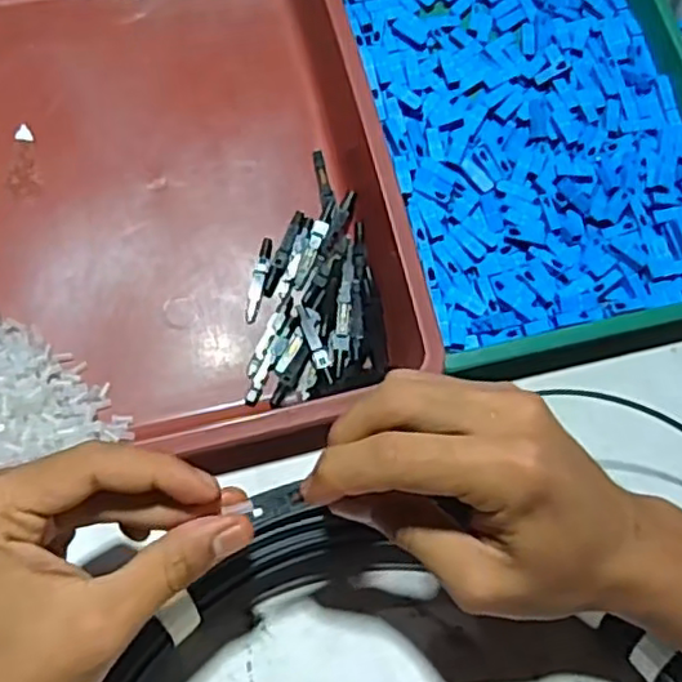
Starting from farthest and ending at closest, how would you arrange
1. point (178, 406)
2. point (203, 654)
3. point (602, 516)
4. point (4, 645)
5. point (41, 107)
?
point (41, 107)
point (178, 406)
point (203, 654)
point (602, 516)
point (4, 645)

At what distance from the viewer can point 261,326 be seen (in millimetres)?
437

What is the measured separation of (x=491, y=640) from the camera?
0.343 metres

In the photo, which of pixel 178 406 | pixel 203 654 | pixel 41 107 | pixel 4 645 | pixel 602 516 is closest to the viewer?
pixel 4 645

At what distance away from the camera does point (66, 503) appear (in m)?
0.249

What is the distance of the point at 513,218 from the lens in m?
0.461

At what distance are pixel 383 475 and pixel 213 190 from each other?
273 millimetres

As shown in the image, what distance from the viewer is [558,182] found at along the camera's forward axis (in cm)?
46.5

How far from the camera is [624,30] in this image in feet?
1.663

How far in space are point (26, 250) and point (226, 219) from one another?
0.119 m

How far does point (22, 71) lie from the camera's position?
46.5cm

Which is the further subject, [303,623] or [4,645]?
[303,623]

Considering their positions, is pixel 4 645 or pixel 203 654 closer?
pixel 4 645

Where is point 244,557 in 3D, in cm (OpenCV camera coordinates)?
(-4.3, 9.5, 33.0)

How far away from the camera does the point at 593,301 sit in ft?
1.439

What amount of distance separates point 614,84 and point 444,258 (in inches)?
7.16

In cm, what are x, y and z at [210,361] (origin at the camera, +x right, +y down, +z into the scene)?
(-7.6, 1.2, 43.0)

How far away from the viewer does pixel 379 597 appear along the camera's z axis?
1.172 ft

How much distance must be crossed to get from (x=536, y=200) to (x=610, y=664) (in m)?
0.268

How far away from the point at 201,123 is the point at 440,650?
34.2 cm

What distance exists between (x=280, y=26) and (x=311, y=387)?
0.832 feet

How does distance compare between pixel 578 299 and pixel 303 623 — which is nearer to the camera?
pixel 303 623

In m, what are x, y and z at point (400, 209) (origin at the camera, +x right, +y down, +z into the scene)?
(0.034, -0.075, 0.419)
